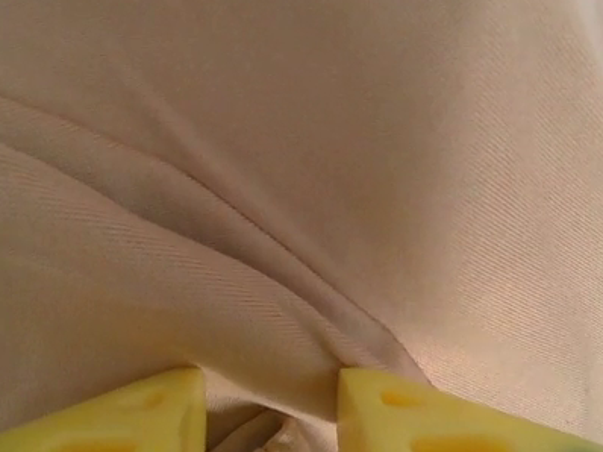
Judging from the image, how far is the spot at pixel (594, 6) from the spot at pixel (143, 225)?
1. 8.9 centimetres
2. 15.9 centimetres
1
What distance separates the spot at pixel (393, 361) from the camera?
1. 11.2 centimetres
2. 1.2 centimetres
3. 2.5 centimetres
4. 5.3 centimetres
1
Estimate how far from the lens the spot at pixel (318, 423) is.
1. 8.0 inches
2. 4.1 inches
2
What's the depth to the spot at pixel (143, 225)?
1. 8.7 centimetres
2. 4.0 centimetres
1
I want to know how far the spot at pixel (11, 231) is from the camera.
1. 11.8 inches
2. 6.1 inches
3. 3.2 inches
3
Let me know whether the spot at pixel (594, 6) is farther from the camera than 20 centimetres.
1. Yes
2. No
2
